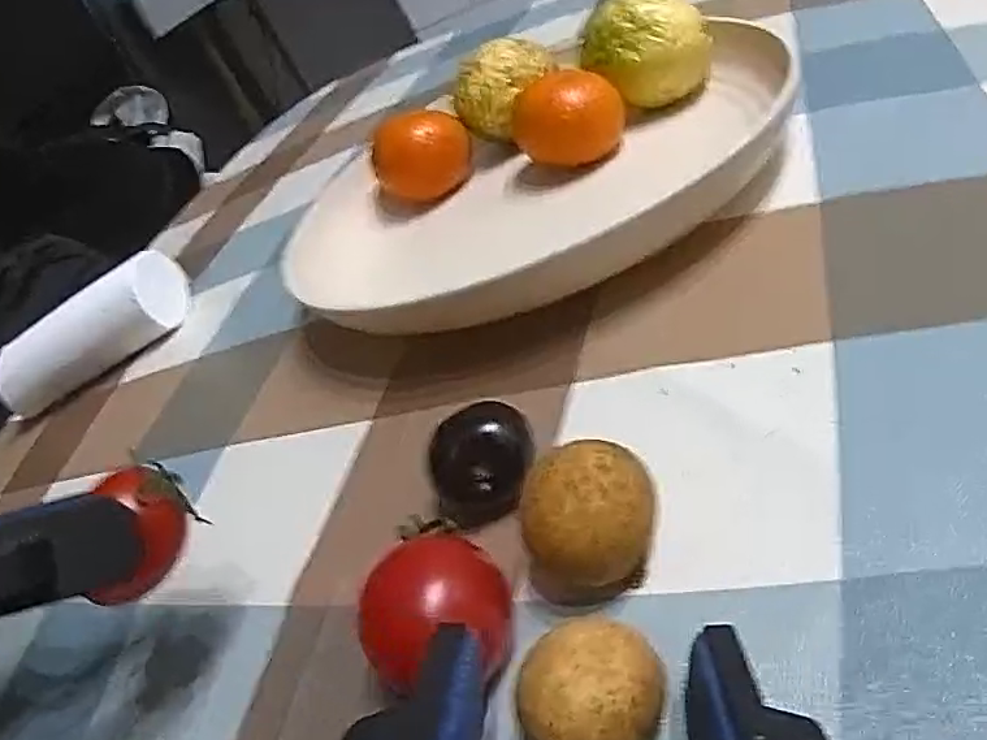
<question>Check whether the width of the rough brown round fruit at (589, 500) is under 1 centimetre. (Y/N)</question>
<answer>N</answer>
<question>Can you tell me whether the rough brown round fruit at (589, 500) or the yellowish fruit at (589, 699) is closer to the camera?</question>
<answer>The yellowish fruit</answer>
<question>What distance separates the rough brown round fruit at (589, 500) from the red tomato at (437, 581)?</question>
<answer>Approximately 3.1 centimetres</answer>
